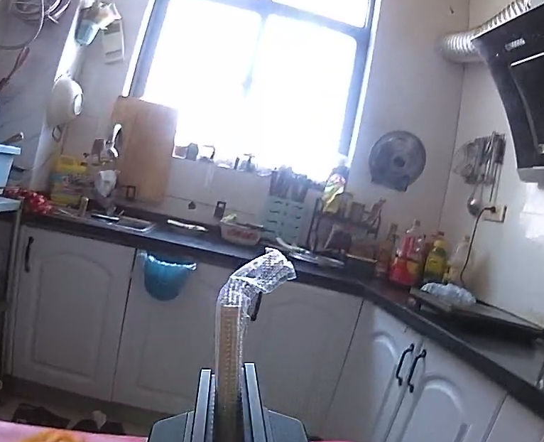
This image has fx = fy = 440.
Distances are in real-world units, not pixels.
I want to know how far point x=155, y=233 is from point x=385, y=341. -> about 0.86 m
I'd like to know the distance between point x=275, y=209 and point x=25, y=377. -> about 1.29 m
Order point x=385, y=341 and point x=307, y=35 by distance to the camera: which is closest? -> point x=385, y=341
